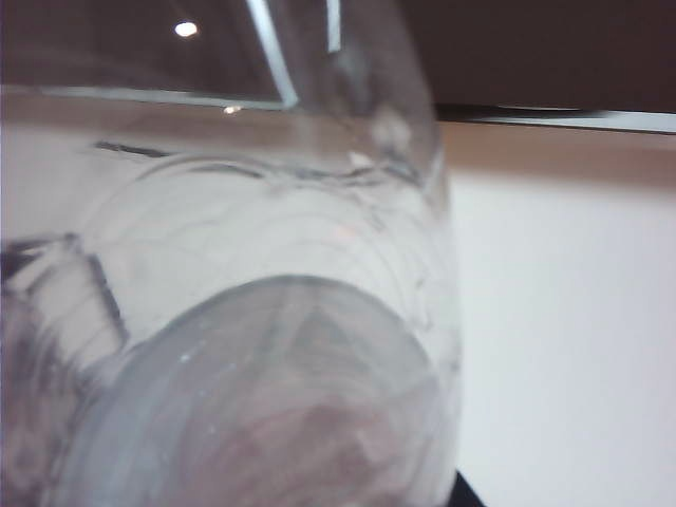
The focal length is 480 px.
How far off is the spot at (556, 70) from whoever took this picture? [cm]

39.5

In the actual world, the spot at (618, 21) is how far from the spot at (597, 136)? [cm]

9.1

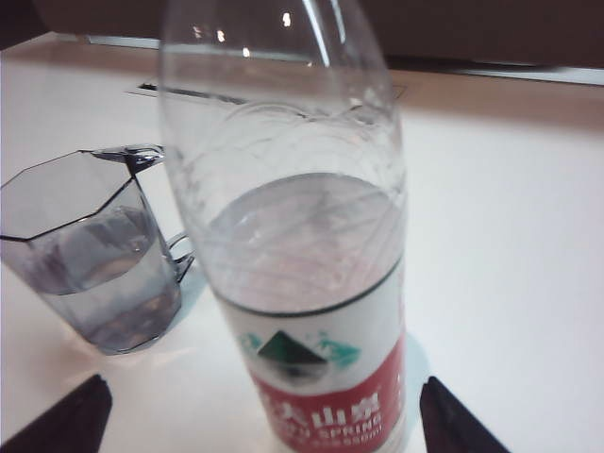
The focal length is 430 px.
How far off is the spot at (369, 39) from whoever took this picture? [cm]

53.0

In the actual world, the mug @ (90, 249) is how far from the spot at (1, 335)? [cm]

14.6

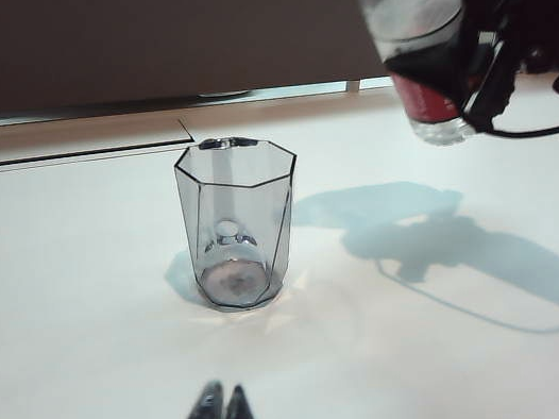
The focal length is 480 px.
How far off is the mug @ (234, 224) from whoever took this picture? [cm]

30.2

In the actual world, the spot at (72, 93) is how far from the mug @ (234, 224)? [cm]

45.9

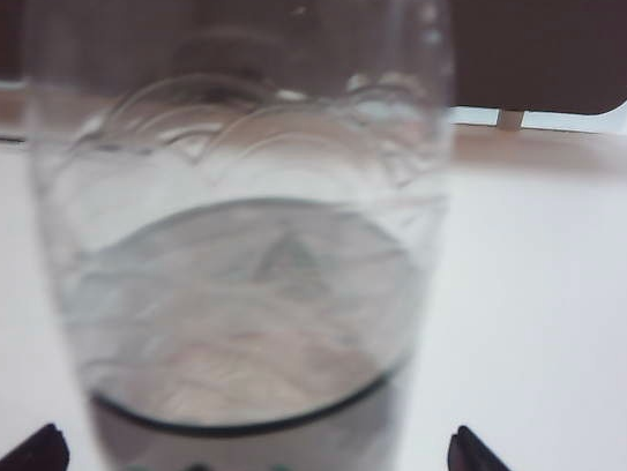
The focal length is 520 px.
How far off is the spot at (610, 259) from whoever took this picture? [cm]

32.6

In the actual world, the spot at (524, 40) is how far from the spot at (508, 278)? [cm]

25.6

